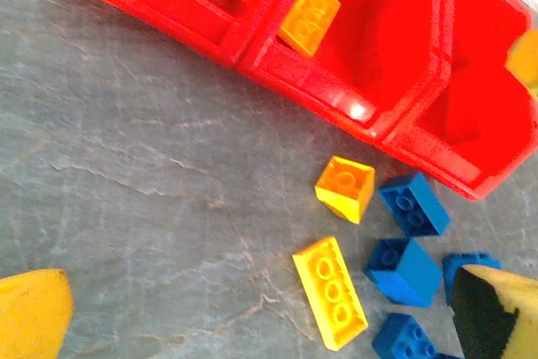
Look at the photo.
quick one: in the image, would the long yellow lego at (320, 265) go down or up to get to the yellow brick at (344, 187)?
up
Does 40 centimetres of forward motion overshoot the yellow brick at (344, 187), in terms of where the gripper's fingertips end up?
yes
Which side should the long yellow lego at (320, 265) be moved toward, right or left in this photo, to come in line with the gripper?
left
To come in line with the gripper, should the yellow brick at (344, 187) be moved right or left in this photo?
left
